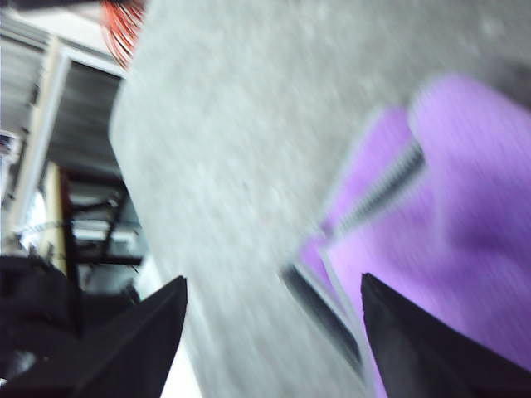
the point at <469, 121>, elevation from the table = 1.7 centimetres
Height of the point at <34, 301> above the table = 10.0 centimetres
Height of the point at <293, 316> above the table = 0.0 centimetres
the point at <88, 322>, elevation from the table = 5.1 centimetres
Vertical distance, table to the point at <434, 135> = 1.6 centimetres
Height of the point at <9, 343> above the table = 11.7 centimetres
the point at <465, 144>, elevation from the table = 1.7 centimetres
